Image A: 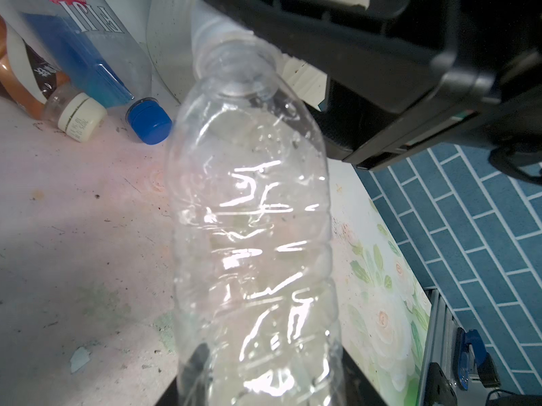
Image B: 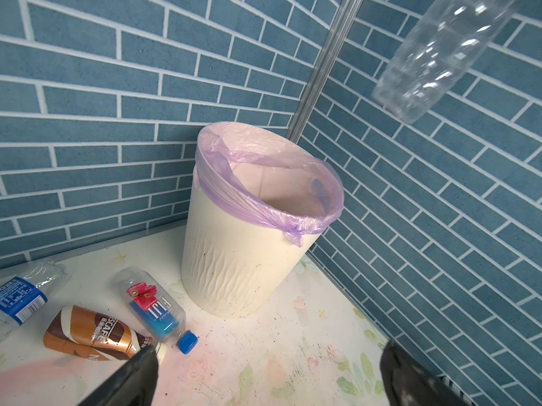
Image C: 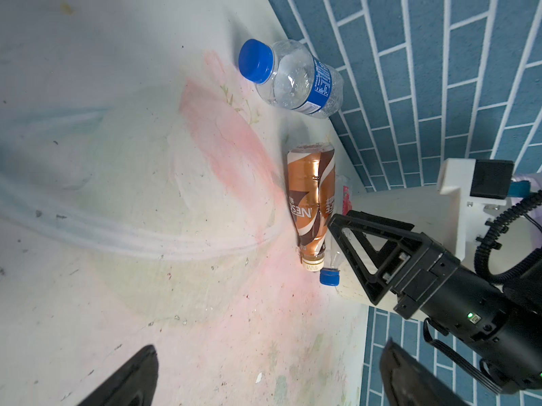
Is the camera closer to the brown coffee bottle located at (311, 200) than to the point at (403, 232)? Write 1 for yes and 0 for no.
0
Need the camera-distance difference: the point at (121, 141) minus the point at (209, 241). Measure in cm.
-5.5 centimeters
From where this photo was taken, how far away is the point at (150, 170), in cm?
16.8 centimeters
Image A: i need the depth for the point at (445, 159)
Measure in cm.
49.6 centimeters
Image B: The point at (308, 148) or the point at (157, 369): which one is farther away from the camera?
The point at (308, 148)
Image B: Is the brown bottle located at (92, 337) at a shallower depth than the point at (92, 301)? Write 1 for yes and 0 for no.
1
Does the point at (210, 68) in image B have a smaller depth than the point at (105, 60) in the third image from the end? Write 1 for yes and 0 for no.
0
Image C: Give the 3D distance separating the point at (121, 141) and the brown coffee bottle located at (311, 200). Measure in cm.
19.4 centimeters
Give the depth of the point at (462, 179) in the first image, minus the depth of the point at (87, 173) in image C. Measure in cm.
34.8 centimeters
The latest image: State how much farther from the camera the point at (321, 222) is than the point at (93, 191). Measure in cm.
15.0 centimeters
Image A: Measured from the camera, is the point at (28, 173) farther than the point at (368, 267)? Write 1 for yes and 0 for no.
0
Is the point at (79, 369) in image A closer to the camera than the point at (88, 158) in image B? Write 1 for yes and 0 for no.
1
